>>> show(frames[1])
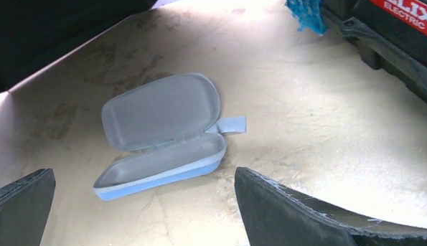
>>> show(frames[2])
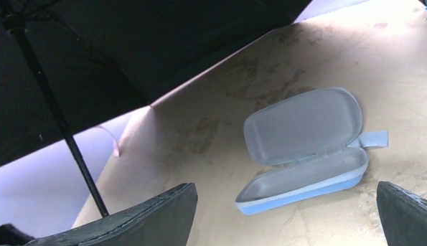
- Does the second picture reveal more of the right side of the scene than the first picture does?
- no
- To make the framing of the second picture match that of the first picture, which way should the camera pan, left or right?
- right
